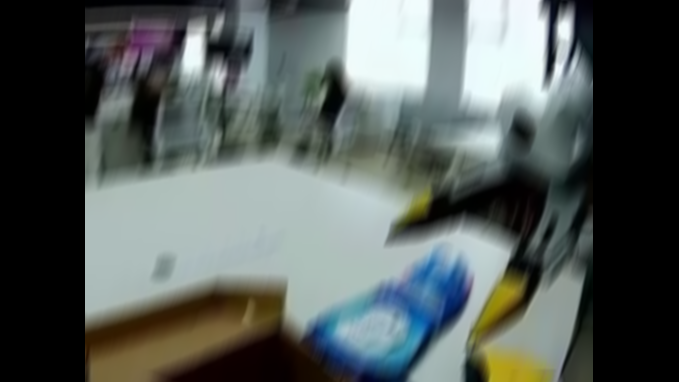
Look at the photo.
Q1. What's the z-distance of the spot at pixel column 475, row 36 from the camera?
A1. Around 4.48 m.

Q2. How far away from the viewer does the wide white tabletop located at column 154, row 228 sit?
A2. Around 0.65 m.

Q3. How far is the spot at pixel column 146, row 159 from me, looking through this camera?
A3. Around 2.59 m.

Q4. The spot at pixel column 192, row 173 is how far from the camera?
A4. Around 1.02 m.

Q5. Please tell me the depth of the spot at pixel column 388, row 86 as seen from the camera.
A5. Around 5.54 m.

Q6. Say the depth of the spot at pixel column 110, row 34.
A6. Around 4.93 m.

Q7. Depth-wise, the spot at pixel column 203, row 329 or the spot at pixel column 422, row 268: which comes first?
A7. The spot at pixel column 203, row 329.

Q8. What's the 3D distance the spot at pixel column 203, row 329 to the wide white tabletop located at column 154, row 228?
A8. Around 0.39 m.

